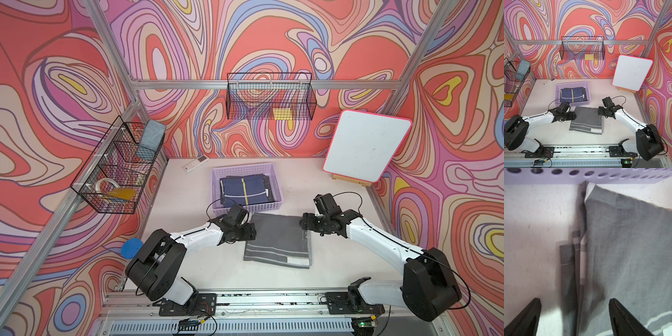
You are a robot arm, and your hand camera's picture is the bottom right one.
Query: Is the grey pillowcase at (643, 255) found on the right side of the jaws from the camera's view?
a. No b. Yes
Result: b
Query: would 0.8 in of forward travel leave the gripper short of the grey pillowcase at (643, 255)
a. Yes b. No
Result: a
